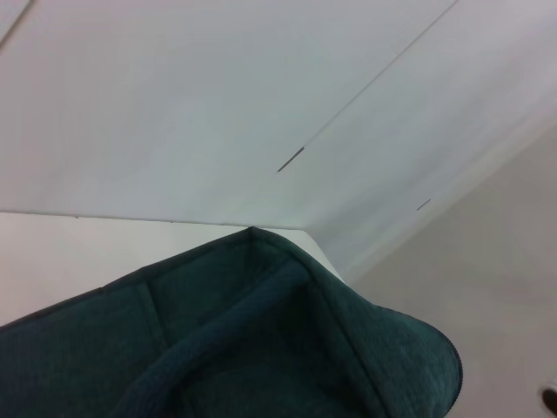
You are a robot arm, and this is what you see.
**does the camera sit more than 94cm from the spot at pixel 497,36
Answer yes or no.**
No

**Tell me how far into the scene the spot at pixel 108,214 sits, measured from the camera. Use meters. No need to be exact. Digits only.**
0.51

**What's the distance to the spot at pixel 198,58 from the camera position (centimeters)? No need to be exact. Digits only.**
40

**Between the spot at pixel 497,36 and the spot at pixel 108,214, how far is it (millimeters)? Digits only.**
530

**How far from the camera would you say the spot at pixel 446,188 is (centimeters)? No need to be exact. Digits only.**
133

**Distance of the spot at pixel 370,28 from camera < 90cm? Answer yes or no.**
Yes

